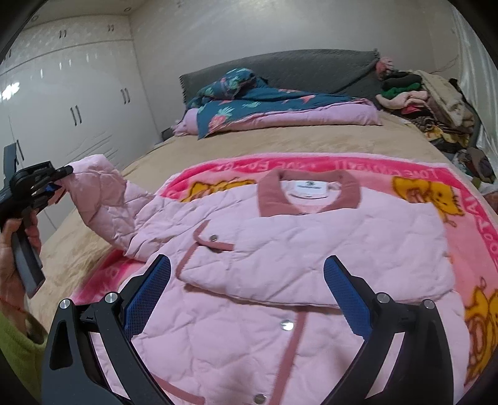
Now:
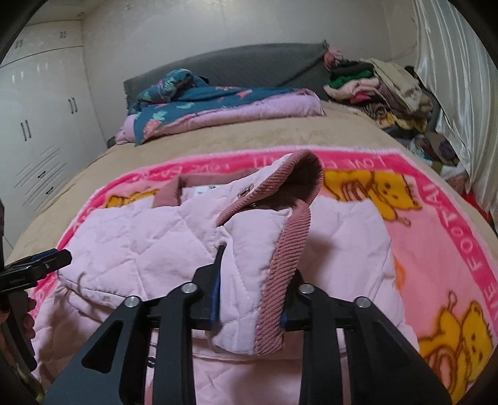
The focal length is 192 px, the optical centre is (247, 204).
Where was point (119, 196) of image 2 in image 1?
[204, 183]
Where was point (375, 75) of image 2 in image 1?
[424, 88]
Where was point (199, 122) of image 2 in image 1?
[266, 122]
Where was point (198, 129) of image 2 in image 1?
[265, 128]
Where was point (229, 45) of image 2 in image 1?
[285, 48]
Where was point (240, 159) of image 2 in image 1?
[322, 161]
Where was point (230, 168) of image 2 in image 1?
[316, 168]
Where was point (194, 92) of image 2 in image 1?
[258, 92]
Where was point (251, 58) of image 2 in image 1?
[307, 62]
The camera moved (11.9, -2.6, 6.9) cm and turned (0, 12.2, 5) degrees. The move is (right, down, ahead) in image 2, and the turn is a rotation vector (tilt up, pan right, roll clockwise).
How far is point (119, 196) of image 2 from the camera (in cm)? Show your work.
In image 1: (204, 183)
Lens distortion: too large to triangulate
Estimated depth ≈ 47.3 cm
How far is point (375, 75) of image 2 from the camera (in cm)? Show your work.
In image 1: (424, 88)
Lens distortion: too large to triangulate
Estimated depth ≈ 99.8 cm
